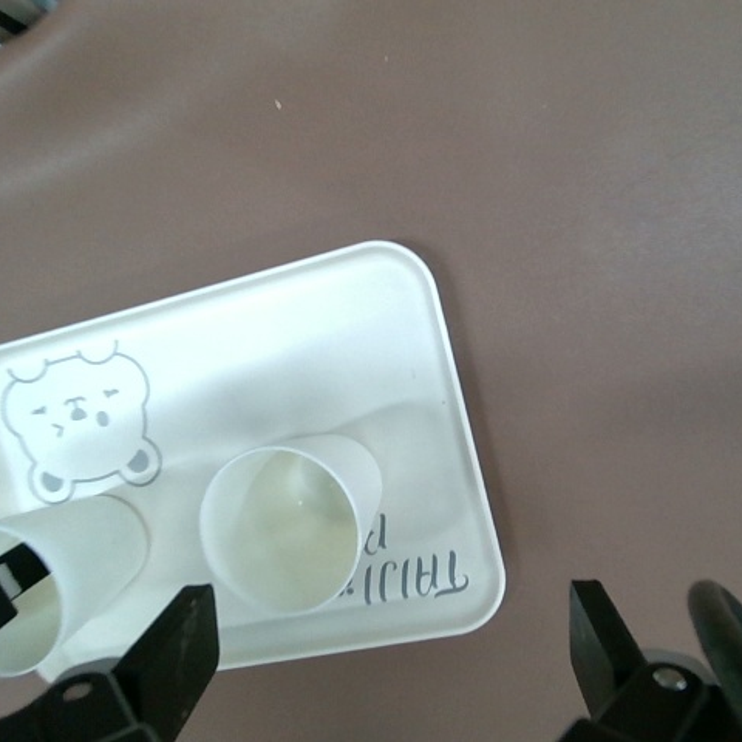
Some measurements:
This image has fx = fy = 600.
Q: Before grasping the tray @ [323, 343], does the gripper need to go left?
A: yes
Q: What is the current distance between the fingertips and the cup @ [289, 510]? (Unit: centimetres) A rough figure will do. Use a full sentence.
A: The cup @ [289, 510] lies roughly 19 cm from the fingertips.
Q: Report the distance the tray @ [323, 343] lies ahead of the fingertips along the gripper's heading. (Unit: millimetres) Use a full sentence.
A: The gripper's remaining advance to be level with the tray @ [323, 343] is 180 mm.
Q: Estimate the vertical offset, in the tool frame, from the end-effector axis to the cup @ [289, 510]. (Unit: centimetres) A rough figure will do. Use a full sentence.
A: The gripper's vertical error to the cup @ [289, 510], expressed in its own frame, is 4 cm down.
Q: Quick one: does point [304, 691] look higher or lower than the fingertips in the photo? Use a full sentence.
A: In the photo, point [304, 691] appears lower than the fingertips.
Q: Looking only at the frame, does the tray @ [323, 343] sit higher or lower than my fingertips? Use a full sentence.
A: The tray @ [323, 343] is higher in the frame.
